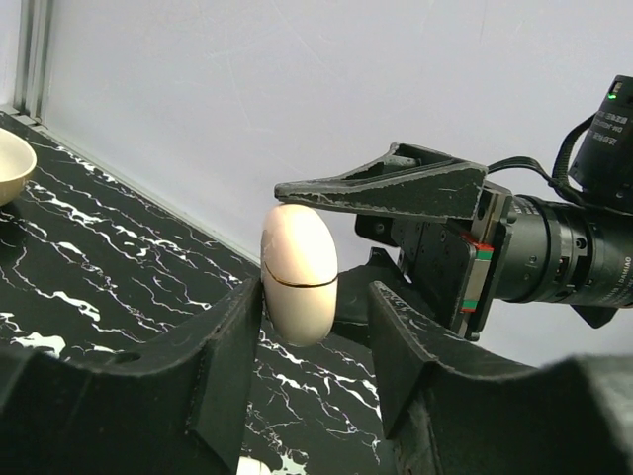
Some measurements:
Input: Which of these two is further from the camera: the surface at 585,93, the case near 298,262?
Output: surface at 585,93
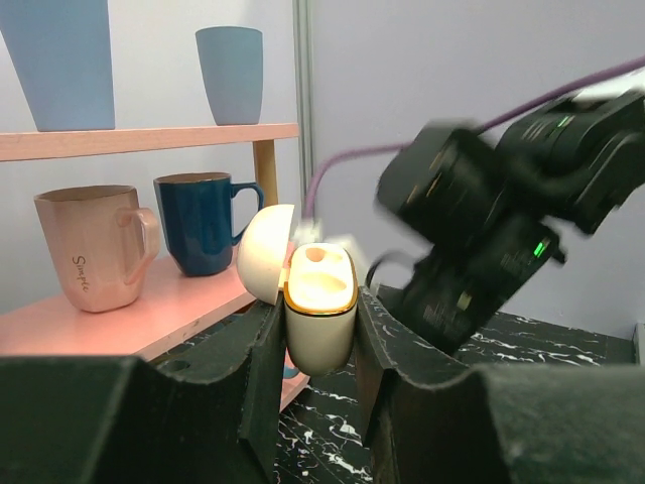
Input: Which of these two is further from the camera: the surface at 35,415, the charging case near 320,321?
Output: charging case near 320,321
